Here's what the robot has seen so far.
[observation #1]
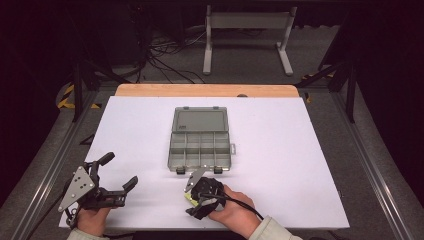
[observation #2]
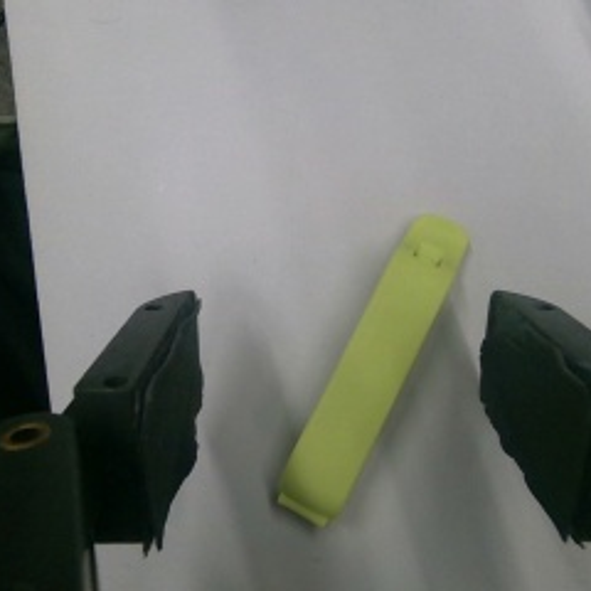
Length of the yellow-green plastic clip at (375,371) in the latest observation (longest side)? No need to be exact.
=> Approx. 7 centimeters.
